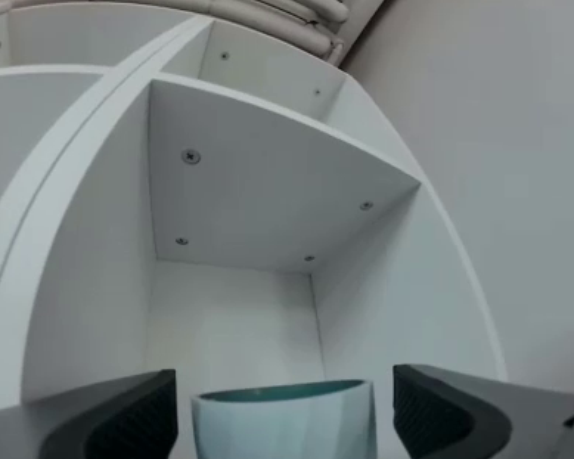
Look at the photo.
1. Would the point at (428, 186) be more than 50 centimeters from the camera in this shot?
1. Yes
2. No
2
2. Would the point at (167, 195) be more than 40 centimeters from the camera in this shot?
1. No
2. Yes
1
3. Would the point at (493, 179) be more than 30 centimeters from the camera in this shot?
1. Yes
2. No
1
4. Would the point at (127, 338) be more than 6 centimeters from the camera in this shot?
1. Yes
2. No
1
